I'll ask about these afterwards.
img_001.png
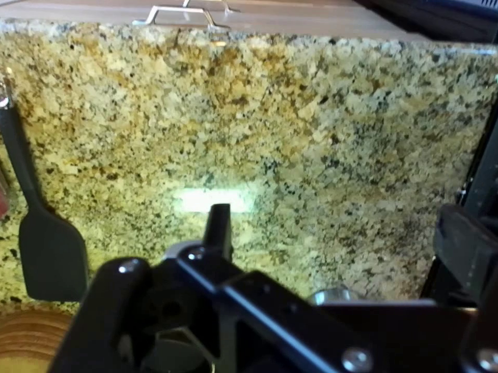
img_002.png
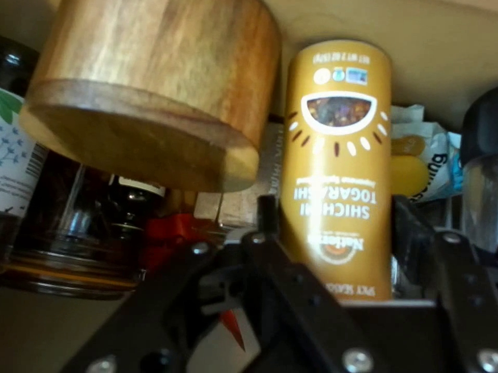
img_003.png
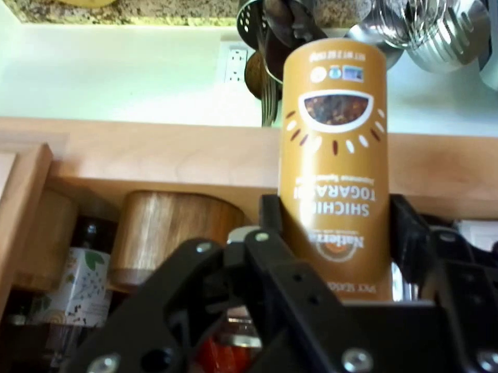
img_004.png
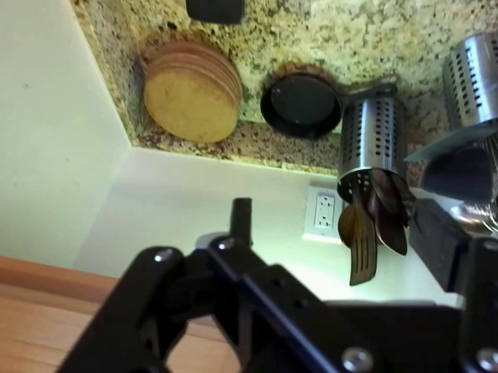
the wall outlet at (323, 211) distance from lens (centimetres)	70.5
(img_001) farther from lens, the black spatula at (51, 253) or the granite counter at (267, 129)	black spatula
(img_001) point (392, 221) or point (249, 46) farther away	point (392, 221)
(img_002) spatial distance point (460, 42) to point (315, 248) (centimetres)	9.9
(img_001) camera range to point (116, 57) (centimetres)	43.2
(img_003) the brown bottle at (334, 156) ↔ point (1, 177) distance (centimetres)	19.1
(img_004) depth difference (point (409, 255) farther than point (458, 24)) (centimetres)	9.2
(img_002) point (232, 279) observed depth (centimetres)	11.6
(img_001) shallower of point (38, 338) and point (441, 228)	point (441, 228)
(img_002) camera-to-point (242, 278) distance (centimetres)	11.7
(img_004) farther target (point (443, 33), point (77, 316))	point (443, 33)
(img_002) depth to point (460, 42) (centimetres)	14.6
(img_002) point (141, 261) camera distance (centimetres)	31.3
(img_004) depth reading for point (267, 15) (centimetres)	62.2
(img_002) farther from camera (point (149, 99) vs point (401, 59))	point (401, 59)
